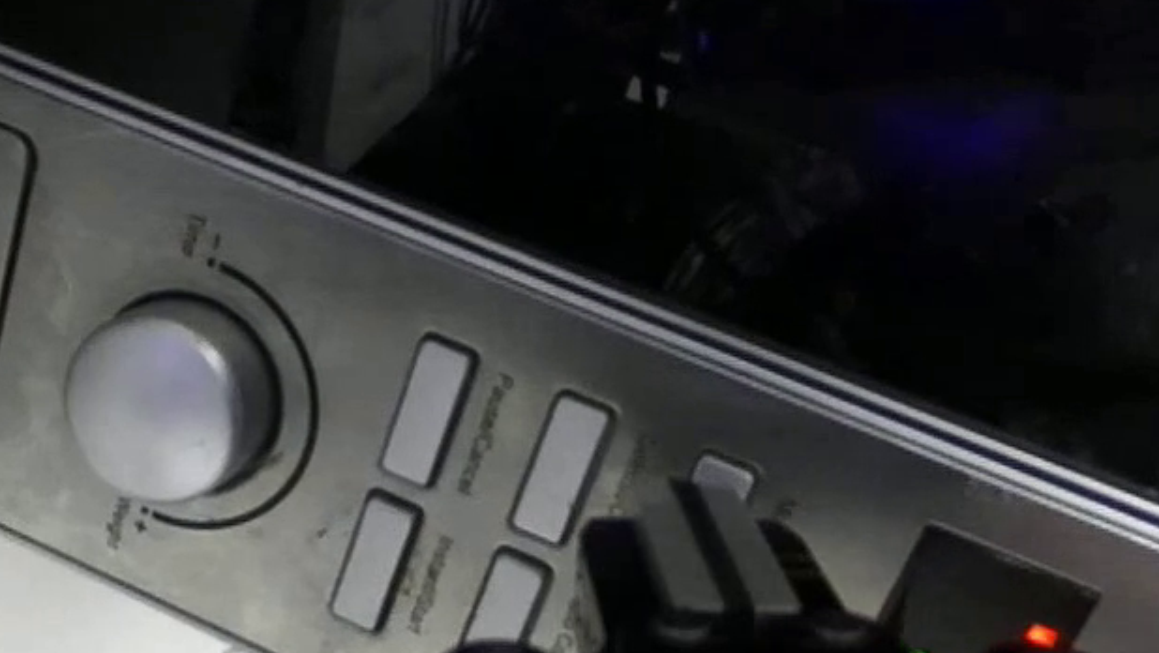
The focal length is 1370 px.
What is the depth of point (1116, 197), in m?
0.169
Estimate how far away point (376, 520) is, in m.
0.213
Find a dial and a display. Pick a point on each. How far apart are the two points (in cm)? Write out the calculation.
Dial: pixel (167, 404), depth ≈ 20.8 cm
Display: pixel (981, 592), depth ≈ 18.7 cm
Difference across the image ≈ 11.8 cm
Depth difference = 20.8 - 18.7 = 2.1 cm
Total distance = √(difference across the image² + depth difference²) = √(11.8² + 2.1²) = 12.0 cm
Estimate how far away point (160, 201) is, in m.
0.211
